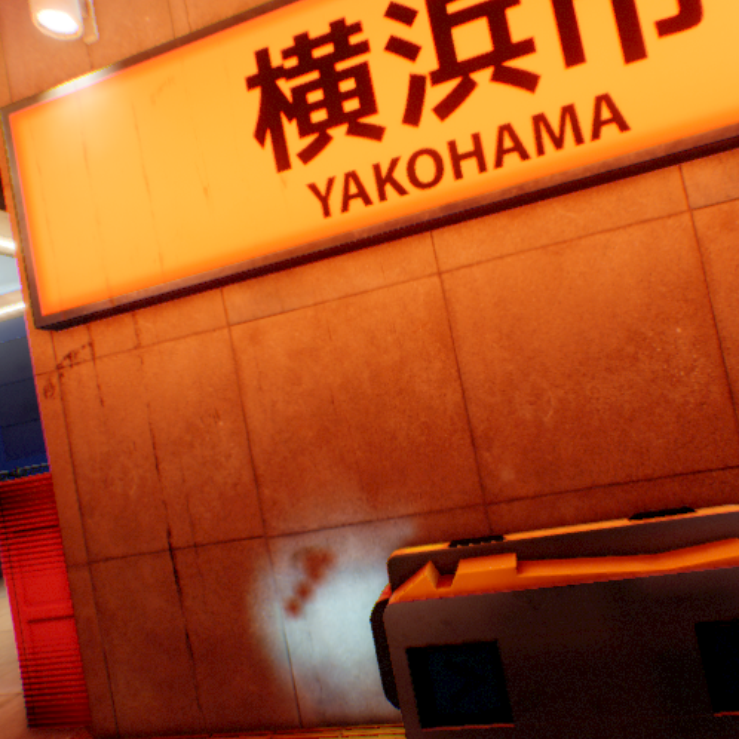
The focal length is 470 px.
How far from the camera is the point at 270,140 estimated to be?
3157 mm

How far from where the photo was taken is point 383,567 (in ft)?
10.2

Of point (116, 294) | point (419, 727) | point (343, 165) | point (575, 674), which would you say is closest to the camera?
point (575, 674)

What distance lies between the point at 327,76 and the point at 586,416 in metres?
2.66

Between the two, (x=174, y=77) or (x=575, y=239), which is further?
(x=174, y=77)

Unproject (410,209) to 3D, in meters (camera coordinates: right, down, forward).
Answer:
(0.26, -0.97, 2.88)

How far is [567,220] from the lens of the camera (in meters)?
2.80

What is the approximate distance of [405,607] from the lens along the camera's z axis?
2.37 meters

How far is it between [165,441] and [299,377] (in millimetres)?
1142

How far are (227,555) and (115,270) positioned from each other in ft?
7.05

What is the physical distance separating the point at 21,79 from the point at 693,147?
15.9ft

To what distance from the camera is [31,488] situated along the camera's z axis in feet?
13.6

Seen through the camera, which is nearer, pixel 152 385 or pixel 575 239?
pixel 575 239

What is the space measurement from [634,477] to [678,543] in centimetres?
53

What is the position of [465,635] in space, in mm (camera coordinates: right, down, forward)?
(478, 1311, 2284)

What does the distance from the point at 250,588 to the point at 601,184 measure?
3.49m

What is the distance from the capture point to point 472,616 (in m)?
2.27

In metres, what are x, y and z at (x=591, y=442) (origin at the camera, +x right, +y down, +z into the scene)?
(1.34, 0.44, 2.74)

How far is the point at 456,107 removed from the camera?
9.22 ft

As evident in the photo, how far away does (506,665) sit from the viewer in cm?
223

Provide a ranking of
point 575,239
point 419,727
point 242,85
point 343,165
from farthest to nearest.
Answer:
point 242,85 → point 343,165 → point 575,239 → point 419,727

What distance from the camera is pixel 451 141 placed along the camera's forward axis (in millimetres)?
2816
